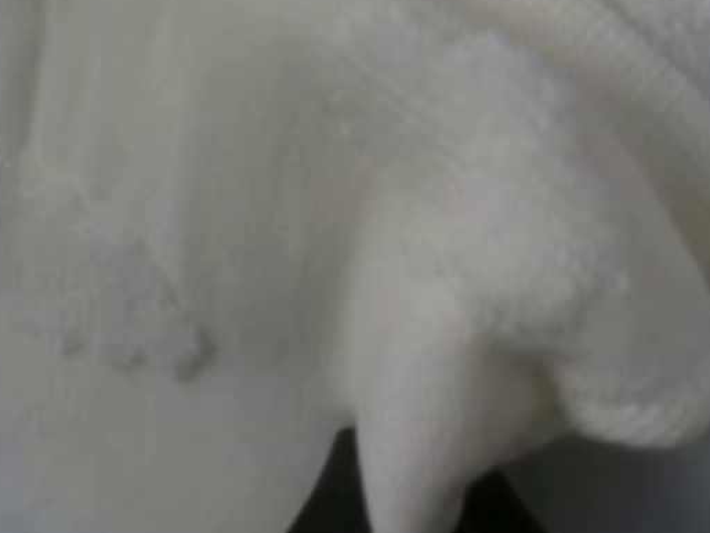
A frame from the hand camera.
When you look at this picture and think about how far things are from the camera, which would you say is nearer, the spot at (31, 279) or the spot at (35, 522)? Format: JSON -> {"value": "spot at (35, 522)"}
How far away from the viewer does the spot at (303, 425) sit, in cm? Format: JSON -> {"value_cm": 11.8}
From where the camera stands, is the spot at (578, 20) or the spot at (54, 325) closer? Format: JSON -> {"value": "spot at (578, 20)"}
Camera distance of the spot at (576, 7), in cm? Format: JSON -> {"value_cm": 8.7}
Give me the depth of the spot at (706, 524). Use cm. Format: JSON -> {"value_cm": 10.6}
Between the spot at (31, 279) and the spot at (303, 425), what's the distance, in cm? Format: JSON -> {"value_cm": 4.7}
